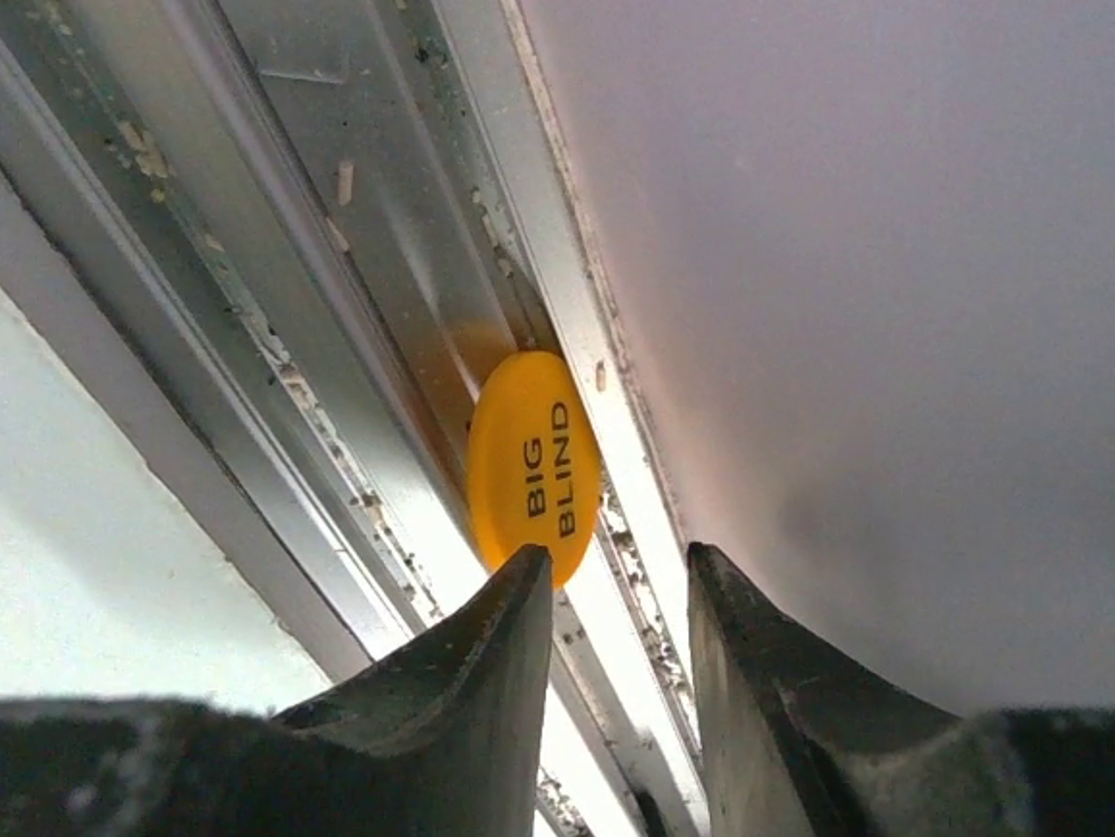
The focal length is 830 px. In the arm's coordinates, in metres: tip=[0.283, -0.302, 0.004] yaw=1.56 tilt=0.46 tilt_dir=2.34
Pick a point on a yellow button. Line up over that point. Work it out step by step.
Yellow button: at (535, 456)
Going straight down, the gripper lands at: (575, 482)
Gap right in the picture ≈ -0.008 m
Gap up in the picture ≈ 0.010 m
Picture right, in the arm's axes = (cos(yaw), sin(yaw)) = (cos(1.56), sin(1.56)) = (0.011, 1.000)
Picture up, in the arm's axes = (-sin(yaw), cos(yaw)) = (-1.000, 0.011)
Move = gap right · picture right + gap up · picture up = -0.008 · (0.011, 1.000) + 0.010 · (-1.000, 0.011) = (-0.010, -0.008) m
Target = tip + move = (0.283, -0.302) + (-0.010, -0.008) = (0.273, -0.310) m
Distance to move = √((-0.010)² + (-0.008)²) = 0.013 m
Lined up already (within 0.02 m)? 0.013 < 0.02, so yes
